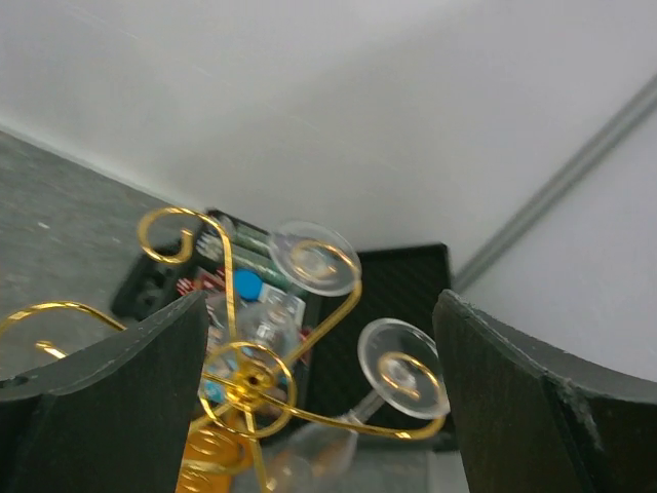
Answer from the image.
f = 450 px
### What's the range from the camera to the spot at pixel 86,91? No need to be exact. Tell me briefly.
From where the picture was taken, the spot at pixel 86,91 is about 688 mm away.

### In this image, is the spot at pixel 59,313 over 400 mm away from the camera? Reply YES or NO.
YES.

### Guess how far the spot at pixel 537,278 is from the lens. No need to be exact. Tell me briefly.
The spot at pixel 537,278 lies at roughly 666 mm from the camera.

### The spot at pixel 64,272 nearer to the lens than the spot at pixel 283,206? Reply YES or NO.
YES.

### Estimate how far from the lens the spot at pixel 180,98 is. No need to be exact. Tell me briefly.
The distance between the lens and the spot at pixel 180,98 is 680 mm.

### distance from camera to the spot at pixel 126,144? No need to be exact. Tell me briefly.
The spot at pixel 126,144 has a depth from the camera of 739 mm.

